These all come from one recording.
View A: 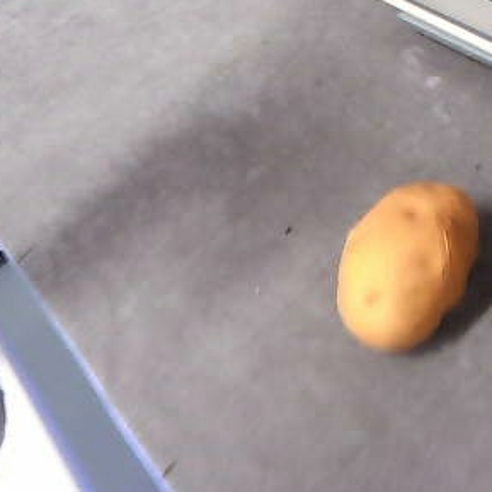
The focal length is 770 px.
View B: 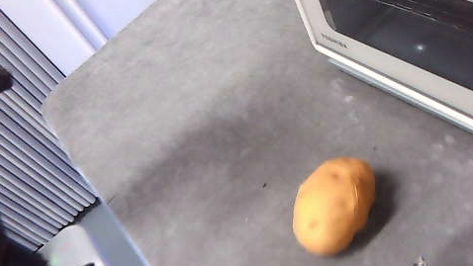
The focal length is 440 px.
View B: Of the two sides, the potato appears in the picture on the right.
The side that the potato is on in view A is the right.
